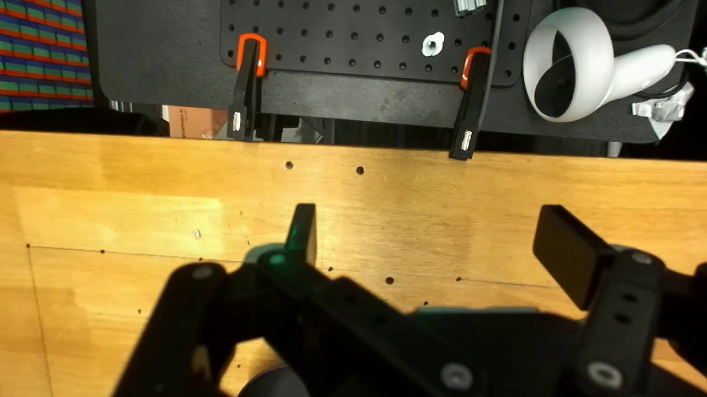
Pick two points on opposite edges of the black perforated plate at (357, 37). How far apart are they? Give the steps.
Real size ≈ 29.3 cm
Opposite edges: (222, 32), (490, 42)
Apparent size = √((490 − 222)² + (42 − 32)²) = 268 px
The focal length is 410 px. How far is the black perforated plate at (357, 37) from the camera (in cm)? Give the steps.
Distance = focal length × real size / apparent size = 410 × 29.3 / 268 = 44.8 cm
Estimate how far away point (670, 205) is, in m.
0.438
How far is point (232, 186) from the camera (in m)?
0.496
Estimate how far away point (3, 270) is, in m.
0.562
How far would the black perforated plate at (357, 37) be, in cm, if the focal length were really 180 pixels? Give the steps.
Distance = focal length × real size / apparent size = 180 × 29.3 / 268 = 19.7 cm
